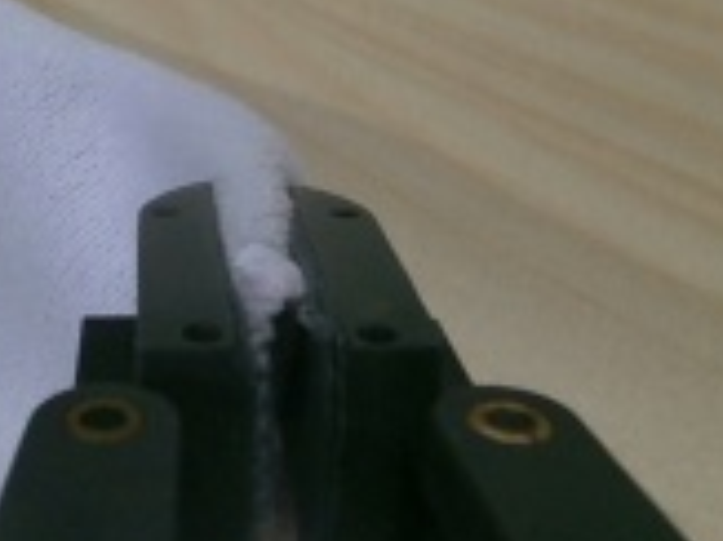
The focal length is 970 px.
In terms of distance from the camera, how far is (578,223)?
142 mm

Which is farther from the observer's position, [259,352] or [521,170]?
[521,170]

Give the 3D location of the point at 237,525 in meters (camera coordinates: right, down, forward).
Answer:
(-0.011, 0.021, 0.081)

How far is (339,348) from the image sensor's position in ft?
0.262

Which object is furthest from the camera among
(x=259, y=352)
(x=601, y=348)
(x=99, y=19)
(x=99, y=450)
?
(x=99, y=19)

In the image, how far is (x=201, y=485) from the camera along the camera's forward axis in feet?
0.256

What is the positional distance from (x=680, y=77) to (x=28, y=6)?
114 mm

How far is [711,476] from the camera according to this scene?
0.126m

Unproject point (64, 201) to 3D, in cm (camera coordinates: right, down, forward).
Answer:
(-4.4, -1.0, 13.7)

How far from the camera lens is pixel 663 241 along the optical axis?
0.140m

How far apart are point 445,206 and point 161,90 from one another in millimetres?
45

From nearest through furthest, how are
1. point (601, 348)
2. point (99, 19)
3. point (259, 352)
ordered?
point (259, 352), point (601, 348), point (99, 19)

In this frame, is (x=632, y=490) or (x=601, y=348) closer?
(x=632, y=490)

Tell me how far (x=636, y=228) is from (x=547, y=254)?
0.012 metres

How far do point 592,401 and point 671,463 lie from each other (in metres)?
0.011

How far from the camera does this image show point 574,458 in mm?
70

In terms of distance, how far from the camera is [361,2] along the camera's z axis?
165 mm

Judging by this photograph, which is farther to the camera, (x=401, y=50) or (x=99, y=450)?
(x=401, y=50)

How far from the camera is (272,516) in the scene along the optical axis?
0.314ft

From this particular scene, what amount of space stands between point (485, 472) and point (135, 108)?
0.284ft

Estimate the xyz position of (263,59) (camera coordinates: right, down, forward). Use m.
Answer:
(-0.017, -0.036, 0.162)

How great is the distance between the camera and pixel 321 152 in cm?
15.3

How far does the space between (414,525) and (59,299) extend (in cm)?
7.0
